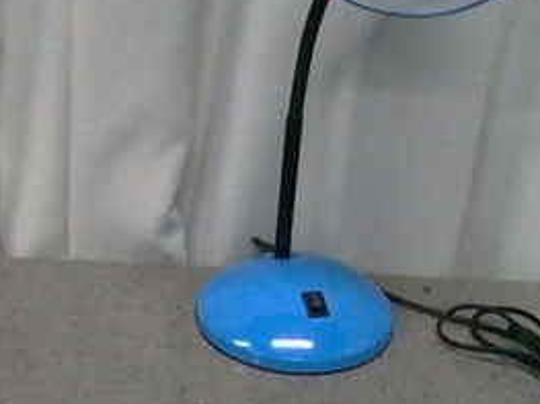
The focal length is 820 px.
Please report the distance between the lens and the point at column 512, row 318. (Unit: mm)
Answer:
582 mm.
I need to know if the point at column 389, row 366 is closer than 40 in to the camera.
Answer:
Yes.
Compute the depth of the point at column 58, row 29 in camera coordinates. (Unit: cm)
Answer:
60.8 cm.
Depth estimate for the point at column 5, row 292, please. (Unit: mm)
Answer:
608 mm.
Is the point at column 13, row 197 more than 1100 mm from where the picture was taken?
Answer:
No.
